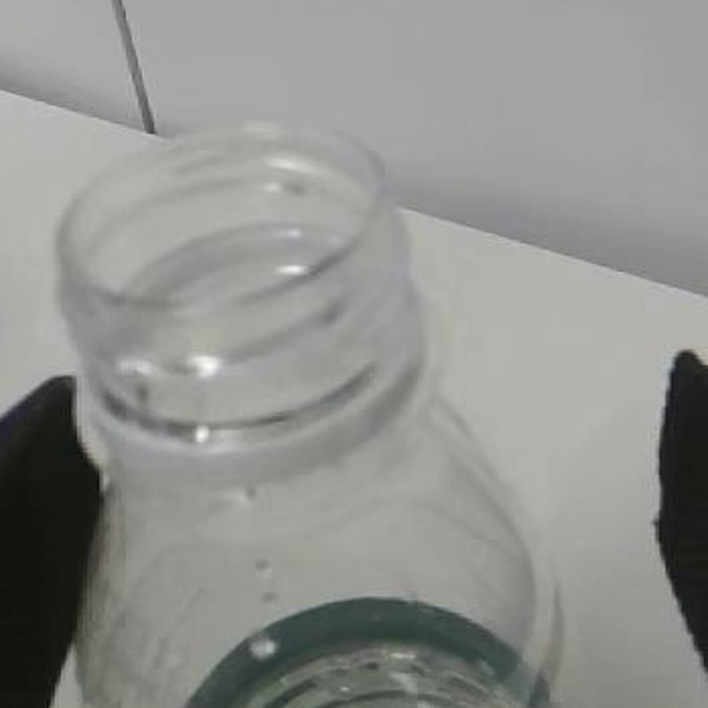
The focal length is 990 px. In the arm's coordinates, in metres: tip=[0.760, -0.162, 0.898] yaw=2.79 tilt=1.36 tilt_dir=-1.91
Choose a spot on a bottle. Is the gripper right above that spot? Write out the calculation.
Bottle: pixel (264, 372)
Spot straight below the gripper: below the picture
Offset right in the picture ≈ -0.046 m
Offset up in the picture ≈ 0.149 m
Picture right, in the arm's axes = (cos(yaw), sin(yaw)) = (cos(2.79), sin(2.79)) = (-0.939, 0.344)
Picture up, in the arm's axes = (-sin(yaw), cos(yaw)) = (-0.344, -0.939)
Move = offset right · picture right + offset up · picture up = -0.046 · (-0.939, 0.344) + 0.149 · (-0.344, -0.939) = (-0.008, -0.156) m
Target = tip + move = (0.760, -0.162) + (-0.008, -0.156) = (0.752, -0.318) m
Distance to move = √((-0.008)² + (-0.156)²) = 0.156 m
Lined up (within 0.02 m)? 0.156 ≥ 0.02, so no
